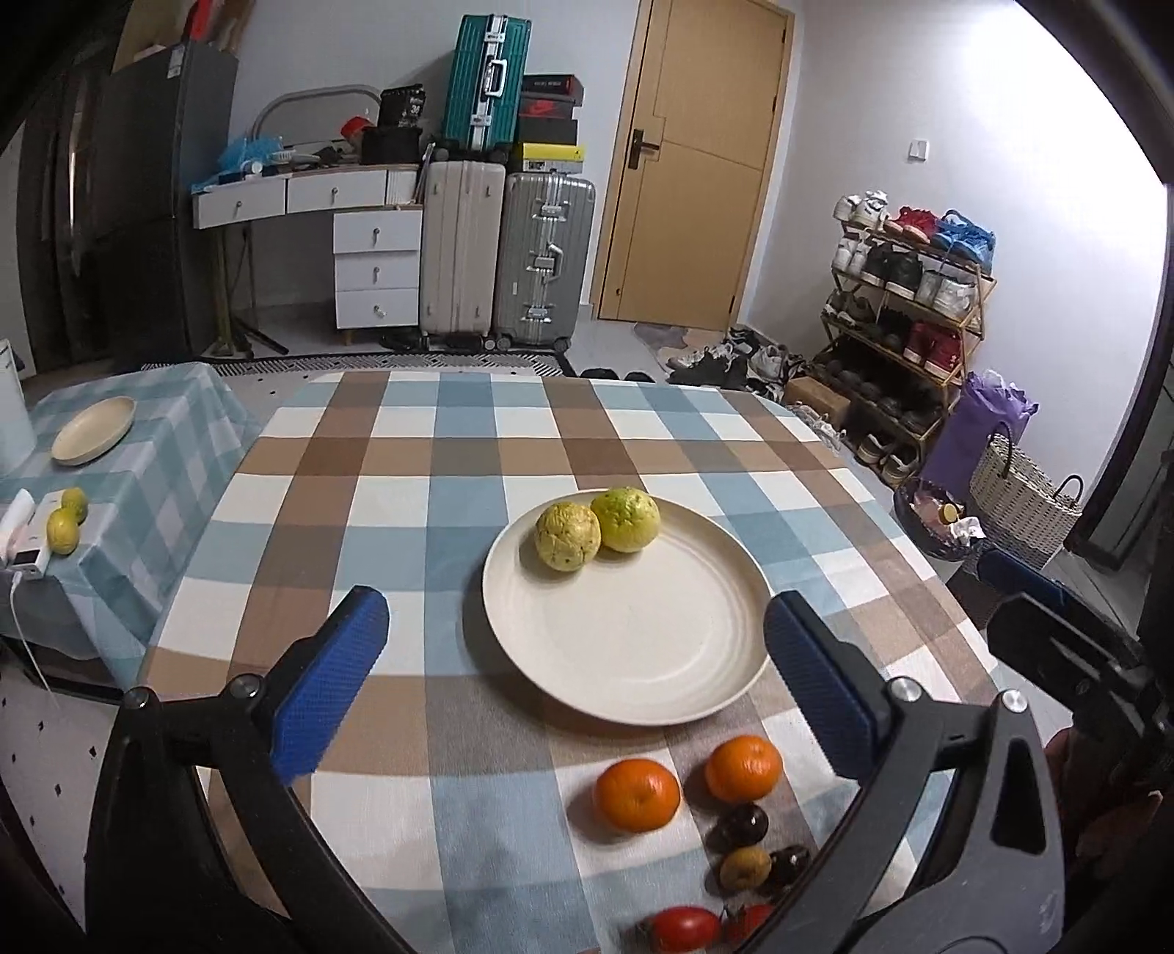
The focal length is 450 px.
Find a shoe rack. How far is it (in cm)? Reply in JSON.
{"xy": [919, 310], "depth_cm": 141.9}
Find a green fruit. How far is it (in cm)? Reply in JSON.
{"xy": [629, 514], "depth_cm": 36.6}
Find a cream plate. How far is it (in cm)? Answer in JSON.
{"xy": [650, 637], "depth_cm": 32.3}
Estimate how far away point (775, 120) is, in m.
2.071
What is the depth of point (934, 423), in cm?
141.0
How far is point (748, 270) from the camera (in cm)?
273.4
